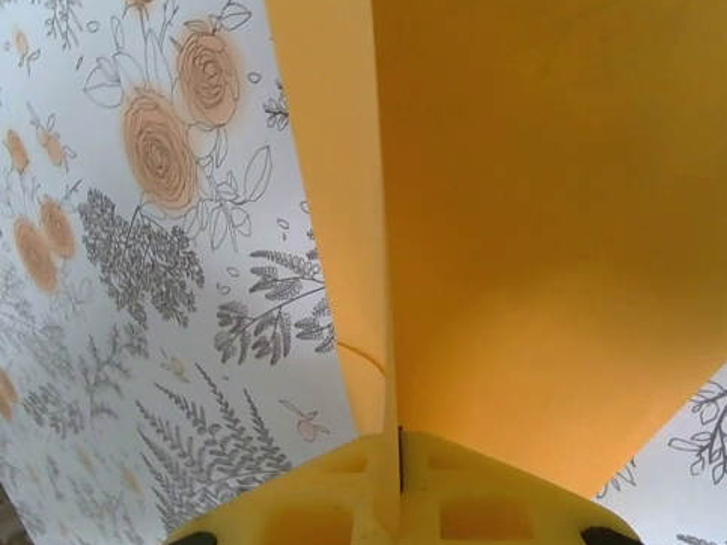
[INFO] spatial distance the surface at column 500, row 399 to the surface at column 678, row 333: 4 centimetres.
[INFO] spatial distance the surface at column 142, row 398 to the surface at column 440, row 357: 19 centimetres.
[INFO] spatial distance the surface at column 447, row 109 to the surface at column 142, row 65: 11 centimetres.
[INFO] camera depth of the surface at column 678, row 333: 10 centimetres.
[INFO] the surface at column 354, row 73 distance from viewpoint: 13 centimetres.
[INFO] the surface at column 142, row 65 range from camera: 18 centimetres.
